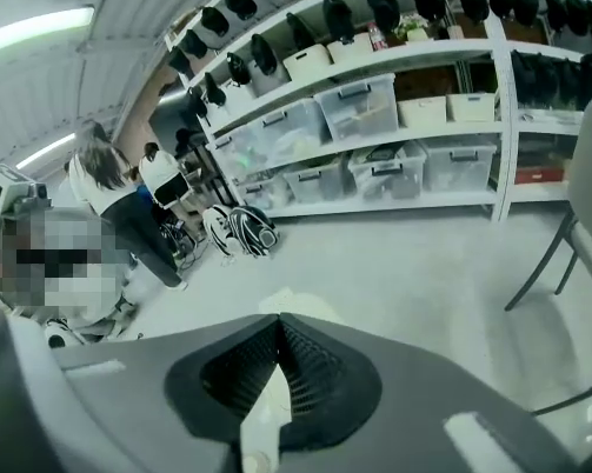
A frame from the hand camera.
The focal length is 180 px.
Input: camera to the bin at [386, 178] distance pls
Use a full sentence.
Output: The camera sees the bin at [386, 178] at a depth of 940 mm.
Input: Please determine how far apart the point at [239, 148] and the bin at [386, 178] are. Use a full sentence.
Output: The vector from the point at [239, 148] to the bin at [386, 178] has a length of 993 mm.
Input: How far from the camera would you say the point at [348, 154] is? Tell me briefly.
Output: The point at [348, 154] is at a depth of 1170 mm.
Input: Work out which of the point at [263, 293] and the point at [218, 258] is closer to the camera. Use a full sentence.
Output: The nearer to the camera, of the point at [263, 293] and the point at [218, 258], is the point at [263, 293].
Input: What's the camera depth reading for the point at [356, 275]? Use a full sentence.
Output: Along the camera's viewing axis, the point at [356, 275] is 937 mm out.
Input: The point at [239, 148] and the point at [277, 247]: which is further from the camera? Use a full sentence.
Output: Between the point at [239, 148] and the point at [277, 247], the more distant from the lens is the point at [277, 247].
